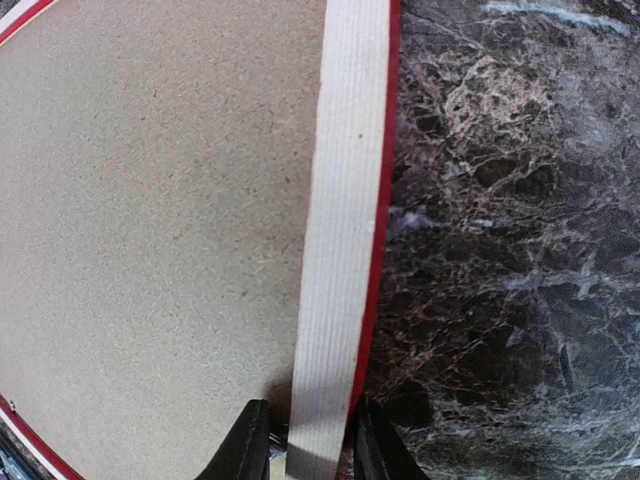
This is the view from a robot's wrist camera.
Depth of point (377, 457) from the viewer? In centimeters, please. It's 6.2cm away.
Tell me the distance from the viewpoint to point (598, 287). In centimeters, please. Point (598, 287) sits about 7.0cm away.
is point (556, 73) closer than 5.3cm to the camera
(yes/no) no
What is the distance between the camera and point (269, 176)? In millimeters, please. Approximately 95mm.
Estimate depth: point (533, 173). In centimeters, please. Roughly 7.5cm.
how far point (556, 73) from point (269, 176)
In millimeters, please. Estimated: 87mm.
